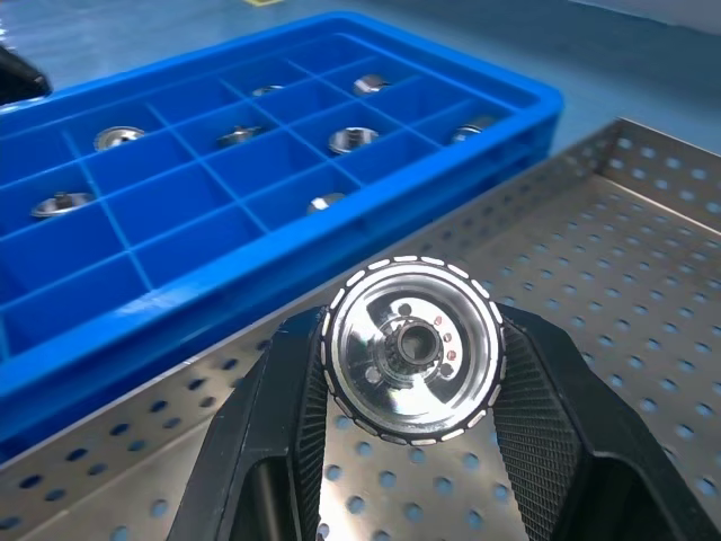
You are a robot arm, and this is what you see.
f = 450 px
**Question:** Can you tell how far the surface at (662, 426) is from the camera? (Unit: mm) Answer in a sentence.
**Answer:** The surface at (662, 426) lies at roughly 194 millimetres from the camera.

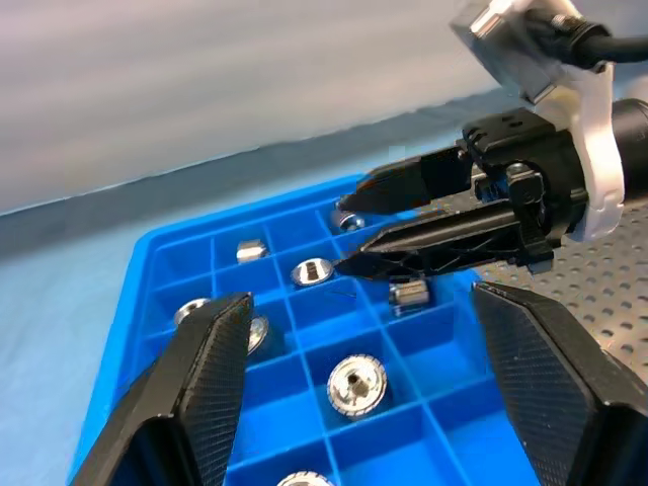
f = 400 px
**Question:** Can you tell how far the surface at (148, 245) is from the camera? (Unit: mm) Answer in a sentence.
**Answer:** The surface at (148, 245) lies at roughly 346 millimetres from the camera.

